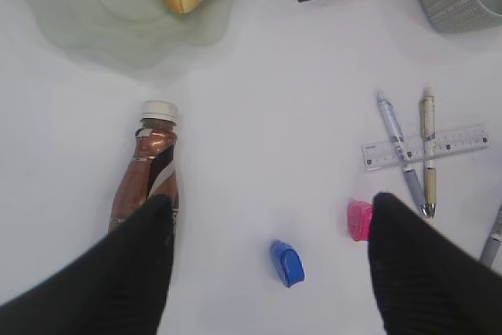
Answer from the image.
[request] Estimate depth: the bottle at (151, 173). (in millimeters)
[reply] About 382 millimeters.
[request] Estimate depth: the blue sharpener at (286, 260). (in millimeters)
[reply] About 411 millimeters.
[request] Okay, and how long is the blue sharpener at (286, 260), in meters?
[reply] About 0.046 meters.
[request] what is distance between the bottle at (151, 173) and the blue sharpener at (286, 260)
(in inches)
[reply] About 5.8 inches.
